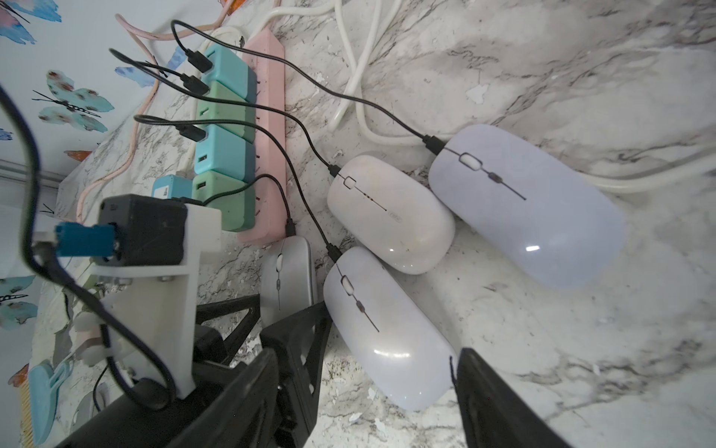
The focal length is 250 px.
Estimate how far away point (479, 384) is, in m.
0.076
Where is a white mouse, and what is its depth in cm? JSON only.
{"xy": [379, 329], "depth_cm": 16.6}
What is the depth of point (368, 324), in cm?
16.9
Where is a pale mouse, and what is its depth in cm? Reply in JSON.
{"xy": [531, 205], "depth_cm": 14.2}
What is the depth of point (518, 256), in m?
0.144
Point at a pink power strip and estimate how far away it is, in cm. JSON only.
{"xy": [267, 116], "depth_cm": 25.5}
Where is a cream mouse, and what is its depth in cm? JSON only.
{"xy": [388, 213], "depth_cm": 17.4}
